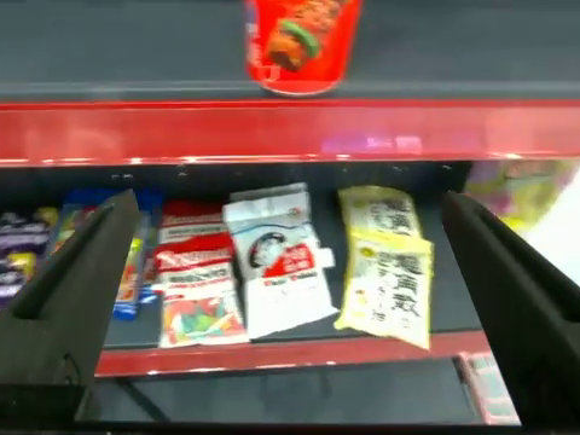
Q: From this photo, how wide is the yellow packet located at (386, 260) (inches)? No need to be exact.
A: 5in
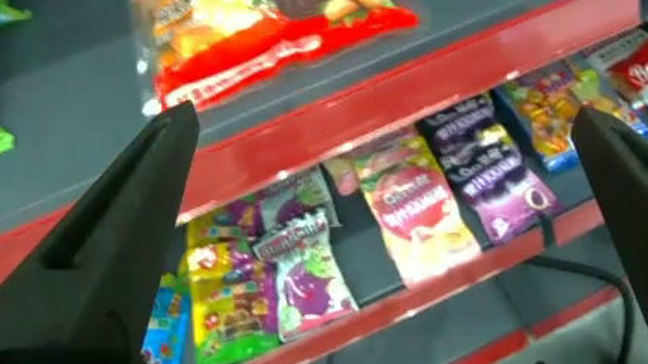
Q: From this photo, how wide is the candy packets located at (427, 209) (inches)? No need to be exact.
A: 4in
